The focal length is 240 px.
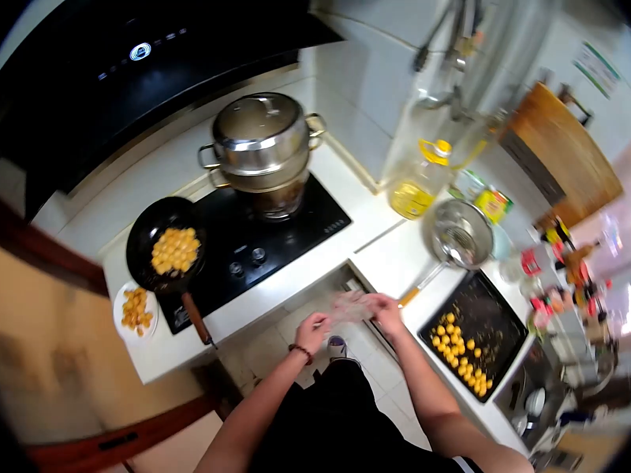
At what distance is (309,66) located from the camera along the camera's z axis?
75.4 centimetres

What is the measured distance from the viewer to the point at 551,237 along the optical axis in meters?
0.626

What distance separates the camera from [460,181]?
2.817 ft

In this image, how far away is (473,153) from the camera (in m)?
0.750

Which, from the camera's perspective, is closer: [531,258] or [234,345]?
[531,258]

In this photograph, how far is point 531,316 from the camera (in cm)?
67.2

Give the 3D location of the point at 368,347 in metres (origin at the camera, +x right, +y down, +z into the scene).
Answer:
(0.336, 0.714, 1.419)

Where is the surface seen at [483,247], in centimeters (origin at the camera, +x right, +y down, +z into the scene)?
(63.9, 4.6, 76.2)

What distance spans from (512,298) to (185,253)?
126.6cm

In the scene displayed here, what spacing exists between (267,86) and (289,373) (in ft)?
2.803

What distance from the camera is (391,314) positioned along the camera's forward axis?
0.528 m

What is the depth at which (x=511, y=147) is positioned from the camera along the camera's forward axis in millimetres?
529

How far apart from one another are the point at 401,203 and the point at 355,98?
0.425m

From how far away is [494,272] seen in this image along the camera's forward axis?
0.757m

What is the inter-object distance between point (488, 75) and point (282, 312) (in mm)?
1452

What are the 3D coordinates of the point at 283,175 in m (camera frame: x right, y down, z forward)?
(-0.087, -0.167, 0.649)

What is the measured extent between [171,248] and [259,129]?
0.495 meters

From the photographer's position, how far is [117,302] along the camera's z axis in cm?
70.8

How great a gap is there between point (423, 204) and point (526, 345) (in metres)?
0.750
